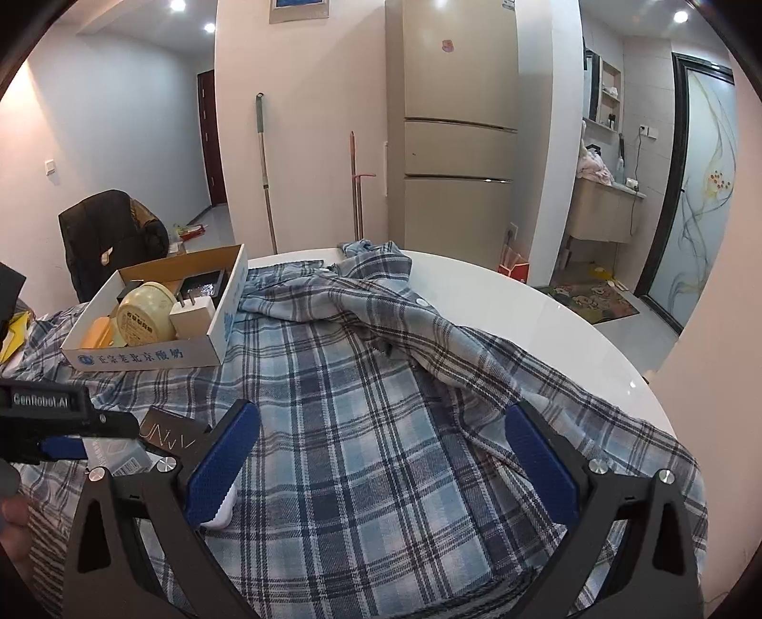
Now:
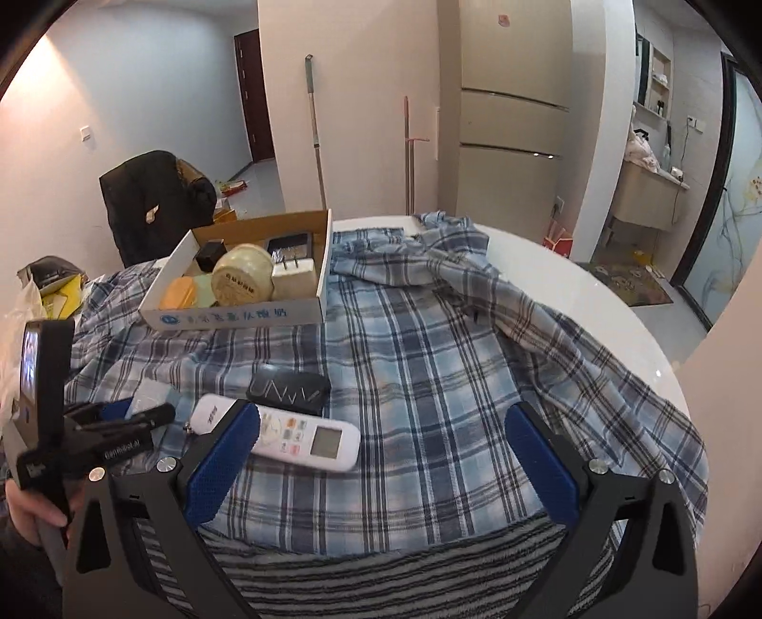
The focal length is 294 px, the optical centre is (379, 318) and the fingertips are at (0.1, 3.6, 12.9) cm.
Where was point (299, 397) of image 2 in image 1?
[178, 444]
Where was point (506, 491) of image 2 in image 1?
[422, 563]
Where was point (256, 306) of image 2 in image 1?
[155, 347]
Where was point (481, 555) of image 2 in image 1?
out of view
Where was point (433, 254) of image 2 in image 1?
[341, 283]
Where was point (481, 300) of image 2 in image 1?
[391, 329]
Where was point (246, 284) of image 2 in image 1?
[144, 322]
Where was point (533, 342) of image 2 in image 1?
[453, 374]
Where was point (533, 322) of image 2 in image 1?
[452, 349]
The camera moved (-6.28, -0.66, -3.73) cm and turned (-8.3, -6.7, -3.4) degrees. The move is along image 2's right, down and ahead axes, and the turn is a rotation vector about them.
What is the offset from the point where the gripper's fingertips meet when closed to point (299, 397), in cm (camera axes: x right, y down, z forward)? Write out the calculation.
Match in image 1: (178, 444)
Lens distortion: too large to triangulate
Depth by eye ≈ 22.3 cm
Right of the camera ≈ -6.4 cm
Down from the camera ≈ 6.3 cm
From the fingertips = (right, down, depth) - fingertips = (-6.4, 6.3, 22.3) - (0.1, 3.6, 12.9) = (-6.5, 2.7, 9.4) cm
Between the fingers? no
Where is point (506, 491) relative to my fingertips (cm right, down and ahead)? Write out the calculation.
Match in image 1: (422, 563)
Lens distortion: too large to triangulate
Depth by eye ≈ 17.4 cm
Right of the camera ≈ 9.4 cm
Down from the camera ≈ 12.8 cm
From the fingertips = (right, down, depth) - fingertips = (9.4, 12.8, 17.4) - (0.1, 3.6, 12.9) = (9.3, 9.2, 4.5) cm
Between the fingers? no
